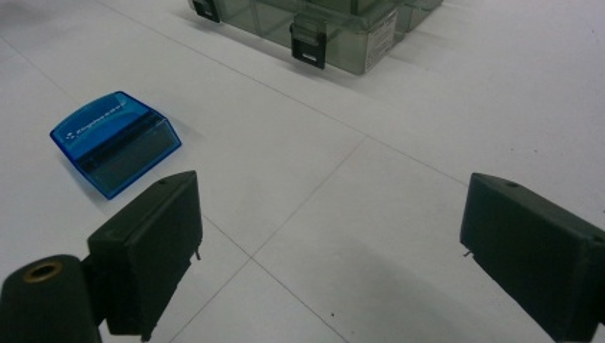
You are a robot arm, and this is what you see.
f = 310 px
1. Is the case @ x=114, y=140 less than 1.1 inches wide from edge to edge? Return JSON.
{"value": false}
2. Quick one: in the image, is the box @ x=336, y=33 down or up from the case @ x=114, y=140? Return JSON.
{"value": "up"}
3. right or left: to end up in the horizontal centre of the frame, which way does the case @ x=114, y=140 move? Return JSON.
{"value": "right"}
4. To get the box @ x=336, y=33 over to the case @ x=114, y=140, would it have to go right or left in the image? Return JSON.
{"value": "left"}
